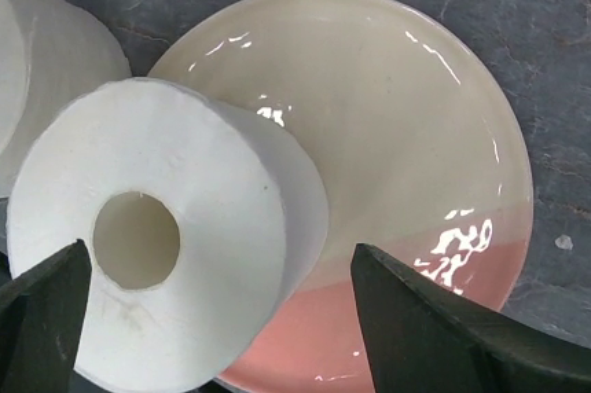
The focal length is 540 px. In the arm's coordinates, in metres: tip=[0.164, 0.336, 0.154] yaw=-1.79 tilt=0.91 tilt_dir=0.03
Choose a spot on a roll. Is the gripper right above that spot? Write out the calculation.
Roll: pixel (194, 201)
Spot straight below the gripper: (246, 246)
Gap right in the image ≈ -0.019 m
Gap up in the image ≈ 0.015 m
Image right, in the arm's axes = (cos(yaw), sin(yaw)) = (cos(-1.79), sin(-1.79)) = (-0.217, -0.976)
Image up, in the arm's axes = (-sin(yaw), cos(yaw)) = (0.976, -0.217)
Move = gap right × image right + gap up × image up = -0.019 × (-0.217, -0.976) + 0.015 × (0.976, -0.217) = (0.019, 0.015) m
Goal = tip + move = (0.164, 0.336) + (0.019, 0.015) = (0.183, 0.351) m
Length of the move = √(0.019² + 0.015²) = 0.024 m
Lined up (within 0.02 m)? 0.024 ≥ 0.02, so no
